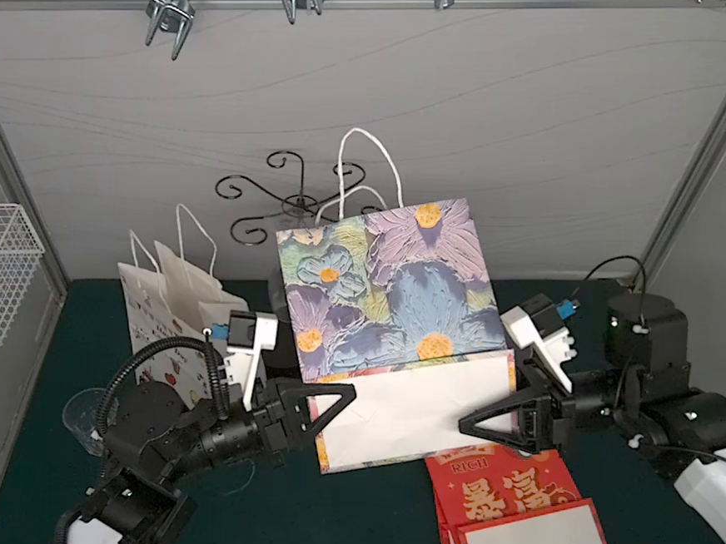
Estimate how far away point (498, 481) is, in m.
0.946
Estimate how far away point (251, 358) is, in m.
0.578
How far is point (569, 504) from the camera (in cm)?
89.9
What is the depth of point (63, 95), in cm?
95.7
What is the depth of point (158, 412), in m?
0.521
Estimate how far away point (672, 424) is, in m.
0.523
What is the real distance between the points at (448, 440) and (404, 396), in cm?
6.4
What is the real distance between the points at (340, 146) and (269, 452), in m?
0.321
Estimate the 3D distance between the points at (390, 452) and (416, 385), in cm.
7.8
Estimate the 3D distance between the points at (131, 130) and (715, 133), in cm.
96.0
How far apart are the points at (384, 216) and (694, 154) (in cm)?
72.9
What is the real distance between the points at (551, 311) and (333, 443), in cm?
24.9
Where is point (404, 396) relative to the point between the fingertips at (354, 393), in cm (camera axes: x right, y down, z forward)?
5.0, 0.2, -0.3
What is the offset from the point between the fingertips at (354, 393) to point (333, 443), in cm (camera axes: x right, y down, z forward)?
-2.1, 5.2, 0.5
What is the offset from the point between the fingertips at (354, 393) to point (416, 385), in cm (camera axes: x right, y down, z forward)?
6.2, -0.9, -0.7
